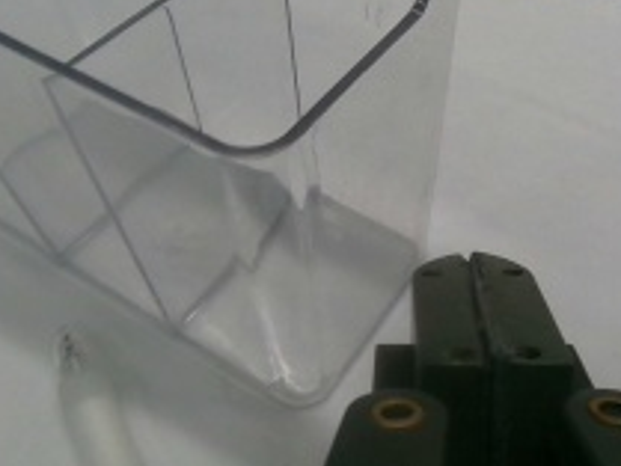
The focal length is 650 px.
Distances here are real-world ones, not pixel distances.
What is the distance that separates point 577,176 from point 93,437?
0.155 metres

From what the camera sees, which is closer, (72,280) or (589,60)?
(72,280)

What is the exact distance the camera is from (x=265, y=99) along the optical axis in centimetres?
23.3

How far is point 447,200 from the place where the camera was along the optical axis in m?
0.194

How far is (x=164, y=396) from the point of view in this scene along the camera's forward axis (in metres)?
0.162

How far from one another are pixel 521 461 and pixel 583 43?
0.681ft

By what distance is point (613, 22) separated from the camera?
244 mm

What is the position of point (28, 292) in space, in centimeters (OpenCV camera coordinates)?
(-7.4, 1.6, 18.4)

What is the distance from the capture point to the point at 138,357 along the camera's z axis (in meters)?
0.169

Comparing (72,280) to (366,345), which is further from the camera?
(72,280)

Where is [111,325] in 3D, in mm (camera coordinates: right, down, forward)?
(-51, 24, 176)

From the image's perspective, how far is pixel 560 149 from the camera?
0.204 metres

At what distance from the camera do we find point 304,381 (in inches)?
5.89

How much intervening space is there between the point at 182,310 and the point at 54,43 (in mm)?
121

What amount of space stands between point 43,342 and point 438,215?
0.368 feet

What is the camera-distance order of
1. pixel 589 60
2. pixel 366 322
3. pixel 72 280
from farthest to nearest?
1. pixel 589 60
2. pixel 72 280
3. pixel 366 322

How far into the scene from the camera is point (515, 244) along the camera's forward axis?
0.182 meters

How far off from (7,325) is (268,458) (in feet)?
0.258

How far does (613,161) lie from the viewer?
0.200 meters

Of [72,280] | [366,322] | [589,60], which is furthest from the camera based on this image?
[589,60]

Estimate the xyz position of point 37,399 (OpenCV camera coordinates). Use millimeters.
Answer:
(-65, 41, 164)

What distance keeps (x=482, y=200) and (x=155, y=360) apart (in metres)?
0.104
